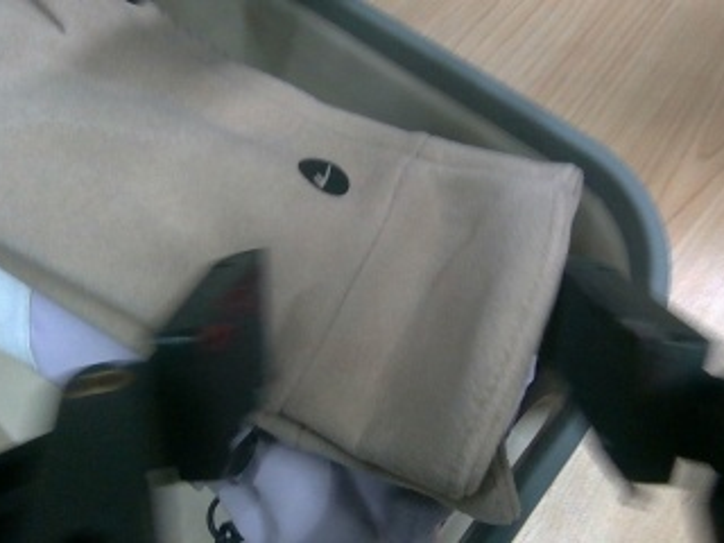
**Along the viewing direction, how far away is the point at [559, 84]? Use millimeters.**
Somewhere near 242 mm.

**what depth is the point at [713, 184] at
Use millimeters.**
Close to 219 mm.

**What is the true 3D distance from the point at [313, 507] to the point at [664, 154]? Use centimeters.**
Approximately 22.3 cm.

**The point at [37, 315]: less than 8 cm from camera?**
no

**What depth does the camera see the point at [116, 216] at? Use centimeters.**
It's about 10.0 cm away.

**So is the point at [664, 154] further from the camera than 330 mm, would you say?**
no

